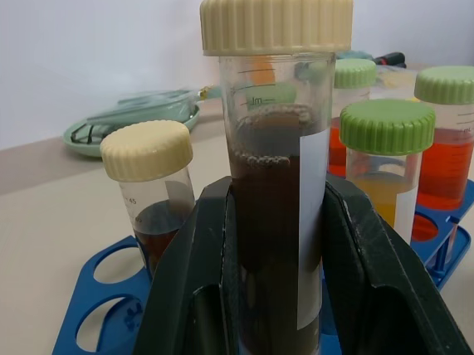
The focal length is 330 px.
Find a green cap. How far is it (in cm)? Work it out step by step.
Location: (388, 127)
Edge pixels: (340, 127), (433, 127)
Span in pixels = 433 - 340 = 93 px
Physical span ≈ 3.4 cm
Distance = focal length · physical span / span in pixels = 330 · 3.4 / 93 = 12.1 cm
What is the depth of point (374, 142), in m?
0.120
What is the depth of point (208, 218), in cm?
7.2
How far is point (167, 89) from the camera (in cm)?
59.6
